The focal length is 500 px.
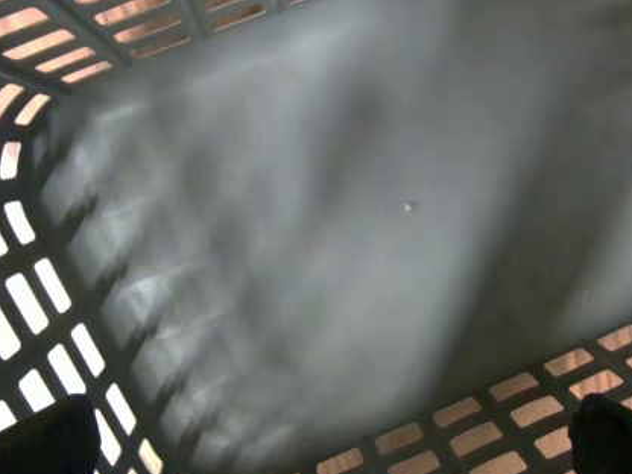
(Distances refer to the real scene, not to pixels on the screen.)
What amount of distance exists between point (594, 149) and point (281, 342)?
0.697ft

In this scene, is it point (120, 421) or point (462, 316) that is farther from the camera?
point (462, 316)

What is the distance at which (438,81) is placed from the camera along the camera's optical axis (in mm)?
263

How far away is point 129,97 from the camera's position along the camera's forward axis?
24.3 cm

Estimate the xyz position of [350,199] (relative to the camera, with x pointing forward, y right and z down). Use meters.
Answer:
(0.269, 0.019, -0.020)

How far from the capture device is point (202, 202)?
0.846 feet

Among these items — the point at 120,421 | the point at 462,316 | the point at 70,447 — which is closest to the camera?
the point at 70,447

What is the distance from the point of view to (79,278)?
253 millimetres

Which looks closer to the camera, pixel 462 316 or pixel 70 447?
pixel 70 447

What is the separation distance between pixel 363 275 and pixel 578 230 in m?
0.13

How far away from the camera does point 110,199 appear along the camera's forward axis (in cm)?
25.1

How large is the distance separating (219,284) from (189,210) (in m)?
0.04

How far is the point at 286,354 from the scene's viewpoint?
0.28 meters

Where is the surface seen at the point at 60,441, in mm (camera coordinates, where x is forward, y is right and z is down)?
(85, -44, 35)

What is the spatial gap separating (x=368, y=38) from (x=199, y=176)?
4.40 inches

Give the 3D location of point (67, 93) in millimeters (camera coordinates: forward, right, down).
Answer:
(229, -114, -66)

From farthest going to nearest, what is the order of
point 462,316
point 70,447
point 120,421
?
1. point 462,316
2. point 120,421
3. point 70,447

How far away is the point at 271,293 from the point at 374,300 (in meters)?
0.06

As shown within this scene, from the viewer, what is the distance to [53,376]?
8.16 inches

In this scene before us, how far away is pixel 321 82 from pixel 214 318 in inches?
5.41

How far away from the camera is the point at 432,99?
26.4 centimetres

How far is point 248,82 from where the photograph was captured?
25.0cm
